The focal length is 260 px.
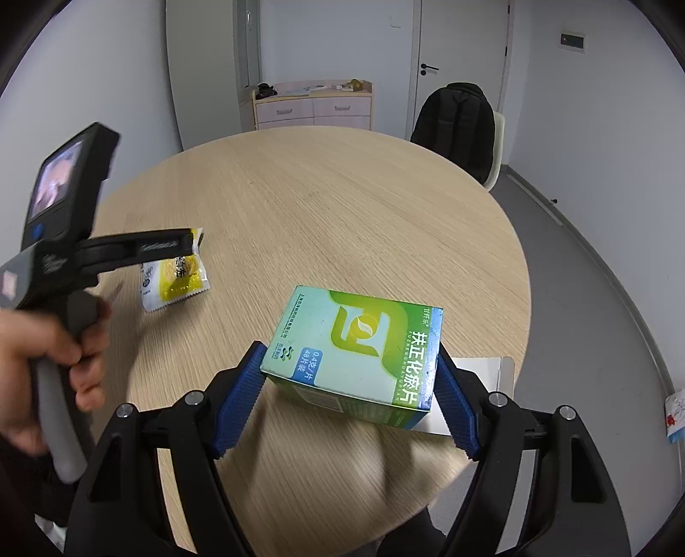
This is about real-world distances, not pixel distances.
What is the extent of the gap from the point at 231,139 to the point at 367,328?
27.38 inches

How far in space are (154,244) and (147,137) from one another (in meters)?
1.345

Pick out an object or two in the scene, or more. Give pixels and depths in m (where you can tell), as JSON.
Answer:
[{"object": "pink dresser", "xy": [315, 109], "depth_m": 1.486}, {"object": "black backpack", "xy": [456, 124], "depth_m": 0.834}, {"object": "green box", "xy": [358, 349], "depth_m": 0.106}, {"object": "white door", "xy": [465, 60]}]

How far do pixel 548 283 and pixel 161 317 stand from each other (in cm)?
171.6

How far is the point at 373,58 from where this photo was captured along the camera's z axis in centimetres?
159.0

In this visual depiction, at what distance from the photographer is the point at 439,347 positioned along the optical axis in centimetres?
10.4

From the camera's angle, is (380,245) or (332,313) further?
(380,245)

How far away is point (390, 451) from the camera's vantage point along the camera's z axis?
0.135m

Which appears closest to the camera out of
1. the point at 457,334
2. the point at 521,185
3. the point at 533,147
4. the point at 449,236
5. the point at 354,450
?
the point at 354,450

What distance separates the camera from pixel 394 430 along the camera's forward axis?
0.144 m

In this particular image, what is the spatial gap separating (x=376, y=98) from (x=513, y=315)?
2285 millimetres

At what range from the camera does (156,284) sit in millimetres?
208

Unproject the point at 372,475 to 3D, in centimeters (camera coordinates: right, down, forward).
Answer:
(1.4, 11.6, 12.4)

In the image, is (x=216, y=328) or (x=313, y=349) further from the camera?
(x=216, y=328)

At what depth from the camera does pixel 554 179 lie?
174.8 centimetres

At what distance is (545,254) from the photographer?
143.6 cm

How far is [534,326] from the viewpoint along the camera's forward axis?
104.6cm

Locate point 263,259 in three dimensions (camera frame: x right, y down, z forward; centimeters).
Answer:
(-8.5, -1.9, 25.2)
